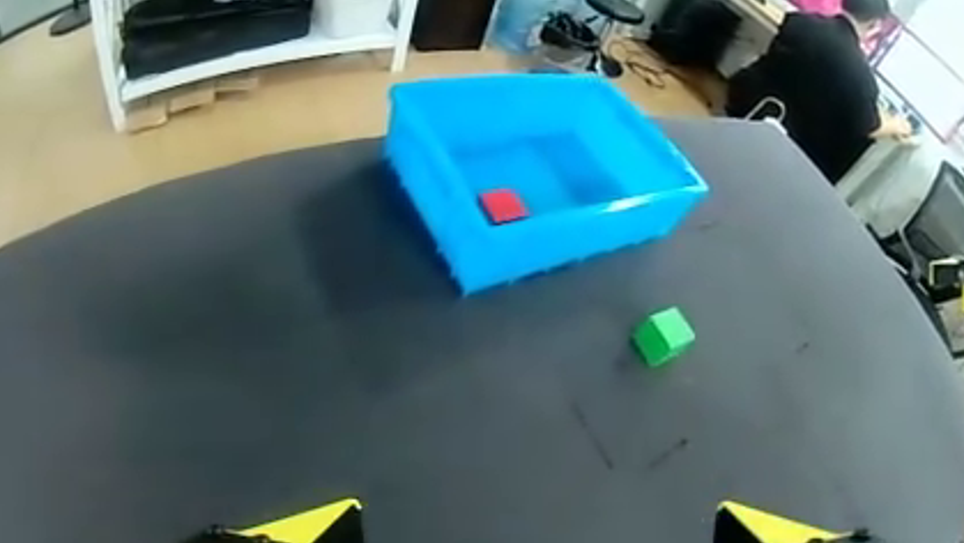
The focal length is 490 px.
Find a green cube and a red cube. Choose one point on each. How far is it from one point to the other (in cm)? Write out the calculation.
Green cube: pixel (661, 332), depth ≈ 33.9 cm
Red cube: pixel (505, 205), depth ≈ 34.6 cm
Difference in the image plane ≈ 14.6 cm
Depth difference = 34.6 − 33.9 = 0.7 cm
Total distance = √(difference in the image plane² + depth difference²) = √(14.6² + 0.7²) = 14.6 cm
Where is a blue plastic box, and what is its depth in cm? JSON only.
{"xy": [553, 249], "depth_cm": 34.2}
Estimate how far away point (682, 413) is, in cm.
34.3
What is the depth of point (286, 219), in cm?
31.9
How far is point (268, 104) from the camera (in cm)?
134.3
